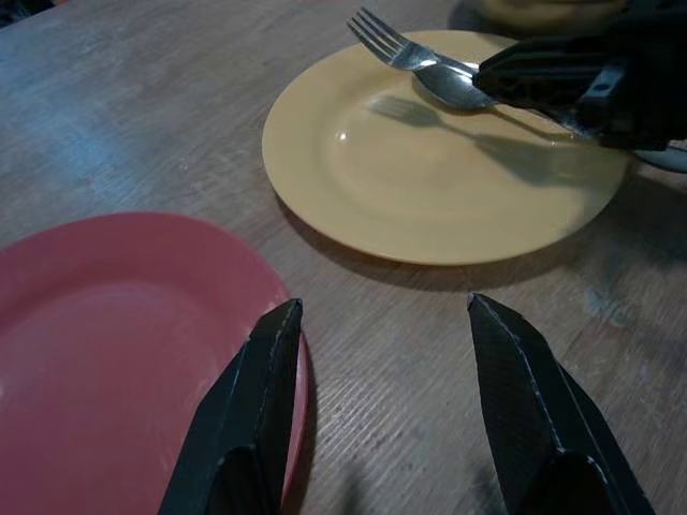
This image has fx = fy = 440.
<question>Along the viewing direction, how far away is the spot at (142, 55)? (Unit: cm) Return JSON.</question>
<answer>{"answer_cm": 38.3}</answer>
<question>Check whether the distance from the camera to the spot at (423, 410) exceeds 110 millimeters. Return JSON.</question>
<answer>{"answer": true}</answer>
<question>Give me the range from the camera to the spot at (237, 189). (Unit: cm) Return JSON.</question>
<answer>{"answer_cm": 27.0}</answer>
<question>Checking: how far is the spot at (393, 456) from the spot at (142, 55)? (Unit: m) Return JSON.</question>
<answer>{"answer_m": 0.383}</answer>
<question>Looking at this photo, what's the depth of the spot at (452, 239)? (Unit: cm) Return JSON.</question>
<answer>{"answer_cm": 21.2}</answer>
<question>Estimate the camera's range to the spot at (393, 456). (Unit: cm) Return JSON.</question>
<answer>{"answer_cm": 17.2}</answer>
